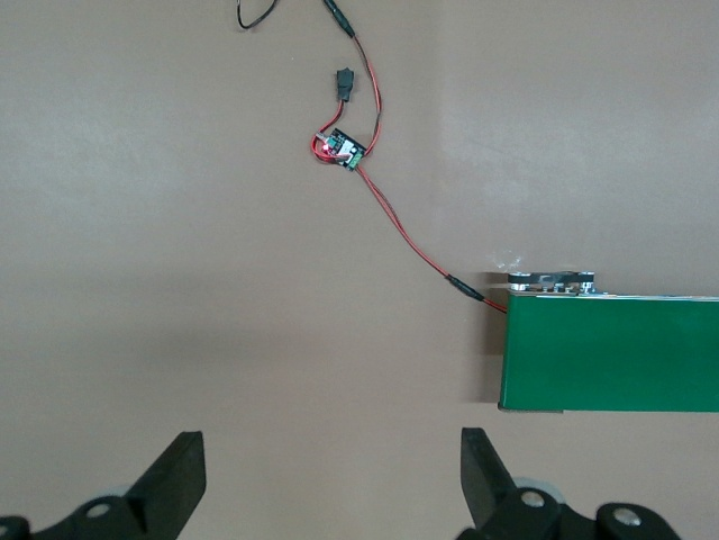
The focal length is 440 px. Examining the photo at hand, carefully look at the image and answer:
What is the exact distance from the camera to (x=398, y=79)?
0.56m

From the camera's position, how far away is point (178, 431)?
24.60 inches

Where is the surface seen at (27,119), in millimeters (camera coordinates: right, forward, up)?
(-431, 555, 199)

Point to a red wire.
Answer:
(434,264)

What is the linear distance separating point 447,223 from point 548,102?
0.20 metres

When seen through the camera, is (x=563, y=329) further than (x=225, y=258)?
No

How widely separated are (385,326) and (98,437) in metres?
0.45

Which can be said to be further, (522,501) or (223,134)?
(223,134)

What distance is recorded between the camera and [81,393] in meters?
0.61

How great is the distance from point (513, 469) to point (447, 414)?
136 mm

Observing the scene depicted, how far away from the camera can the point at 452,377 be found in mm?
622

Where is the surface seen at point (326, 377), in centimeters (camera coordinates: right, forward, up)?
(-5.2, 61.8, -14.5)

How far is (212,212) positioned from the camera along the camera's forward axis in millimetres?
579

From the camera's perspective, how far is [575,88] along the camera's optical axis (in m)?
0.56

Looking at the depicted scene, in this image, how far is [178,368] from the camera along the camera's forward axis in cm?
61.1

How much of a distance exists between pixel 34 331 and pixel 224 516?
0.38 m

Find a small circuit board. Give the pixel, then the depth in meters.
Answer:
(339, 149), 0.557 meters

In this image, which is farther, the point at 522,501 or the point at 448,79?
the point at 448,79

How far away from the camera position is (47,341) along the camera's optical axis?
0.60 m
